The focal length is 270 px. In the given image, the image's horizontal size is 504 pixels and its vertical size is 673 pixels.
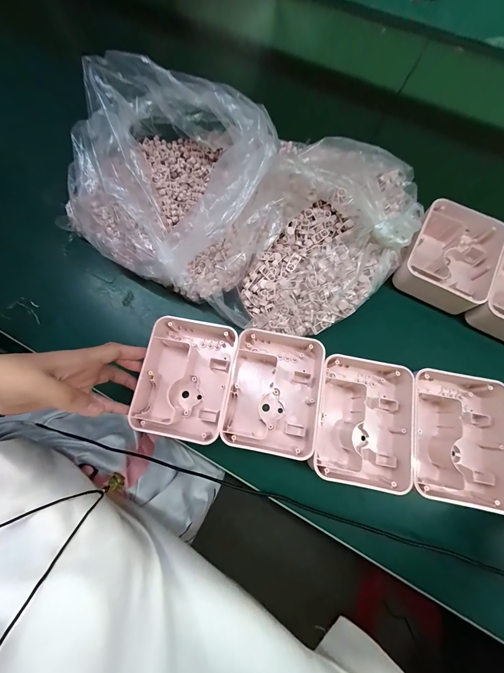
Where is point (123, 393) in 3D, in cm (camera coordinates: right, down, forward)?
(-14.4, 6.4, 30.0)

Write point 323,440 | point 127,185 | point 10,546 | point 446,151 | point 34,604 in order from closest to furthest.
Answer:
point 34,604 < point 10,546 < point 323,440 < point 127,185 < point 446,151

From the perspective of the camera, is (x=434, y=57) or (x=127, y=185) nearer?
(x=127, y=185)

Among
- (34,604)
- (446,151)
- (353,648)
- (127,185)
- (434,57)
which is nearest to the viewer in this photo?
(34,604)

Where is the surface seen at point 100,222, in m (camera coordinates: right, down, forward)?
(-0.195, -0.147, 0.343)

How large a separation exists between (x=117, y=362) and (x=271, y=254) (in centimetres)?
22.5

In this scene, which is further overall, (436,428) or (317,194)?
(317,194)

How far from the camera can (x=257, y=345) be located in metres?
0.337

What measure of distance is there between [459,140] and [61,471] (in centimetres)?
71.8

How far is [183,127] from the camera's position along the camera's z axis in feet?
1.144

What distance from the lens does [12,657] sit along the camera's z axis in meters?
0.135

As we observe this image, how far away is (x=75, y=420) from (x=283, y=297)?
0.357m

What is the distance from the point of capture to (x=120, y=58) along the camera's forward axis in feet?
1.017

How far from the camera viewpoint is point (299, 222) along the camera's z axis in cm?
36.3

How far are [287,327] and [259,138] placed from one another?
8.66 inches

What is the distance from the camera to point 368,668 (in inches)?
7.68

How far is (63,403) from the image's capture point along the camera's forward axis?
0.680 feet

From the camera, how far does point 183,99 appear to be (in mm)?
326

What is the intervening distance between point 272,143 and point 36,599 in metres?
0.407

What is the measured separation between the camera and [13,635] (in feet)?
0.463

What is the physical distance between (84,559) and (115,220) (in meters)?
0.347

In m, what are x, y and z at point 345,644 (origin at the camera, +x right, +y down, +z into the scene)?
(0.075, 0.246, 0.213)

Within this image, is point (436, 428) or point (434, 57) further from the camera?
point (434, 57)
